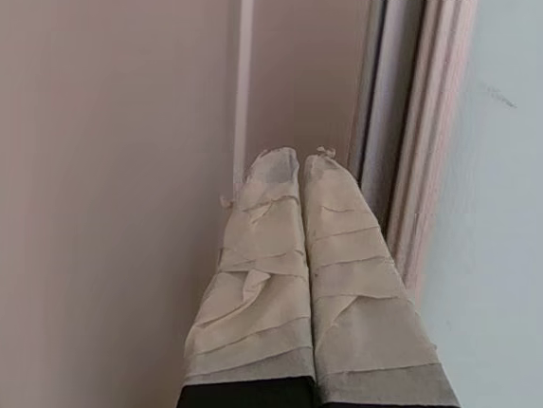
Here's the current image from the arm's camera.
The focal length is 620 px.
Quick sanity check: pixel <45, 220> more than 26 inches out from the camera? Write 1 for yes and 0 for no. 0
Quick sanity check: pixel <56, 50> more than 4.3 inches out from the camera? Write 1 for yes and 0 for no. 1
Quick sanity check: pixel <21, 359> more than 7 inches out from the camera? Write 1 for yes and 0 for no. 1
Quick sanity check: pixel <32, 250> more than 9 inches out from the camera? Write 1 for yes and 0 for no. 1
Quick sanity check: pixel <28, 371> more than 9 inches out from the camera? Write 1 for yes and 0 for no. 1
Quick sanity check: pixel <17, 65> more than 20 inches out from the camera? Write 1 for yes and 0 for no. 0
